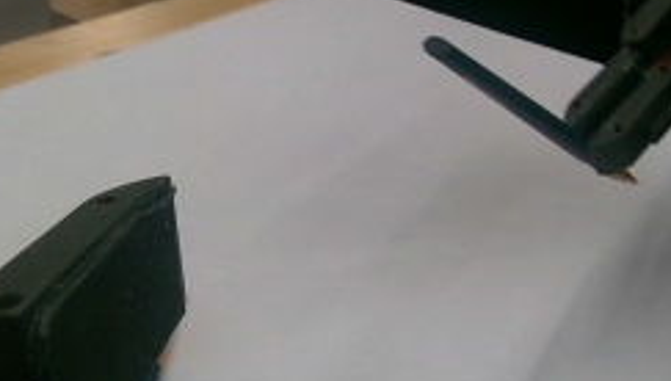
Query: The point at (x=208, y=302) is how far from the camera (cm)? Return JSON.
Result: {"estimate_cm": 25.2}
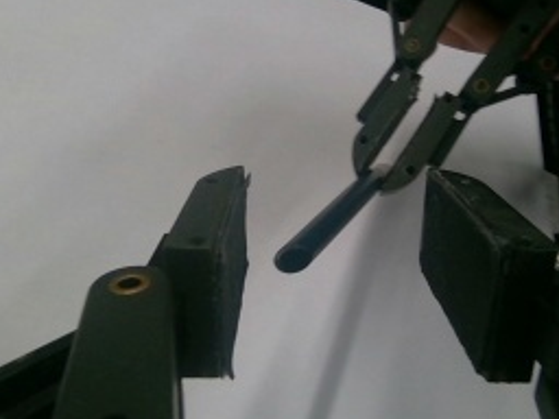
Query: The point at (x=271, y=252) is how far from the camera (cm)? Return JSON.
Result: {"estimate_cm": 22.4}
